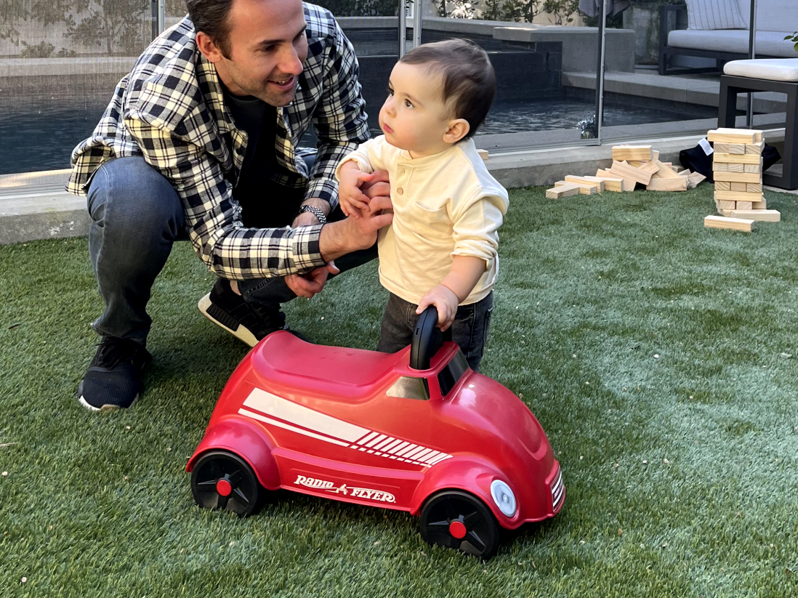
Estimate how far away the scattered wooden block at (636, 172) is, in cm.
477.0
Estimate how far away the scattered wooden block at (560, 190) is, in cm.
459.4
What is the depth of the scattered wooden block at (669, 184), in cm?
470.7
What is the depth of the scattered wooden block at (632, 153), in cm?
486.7
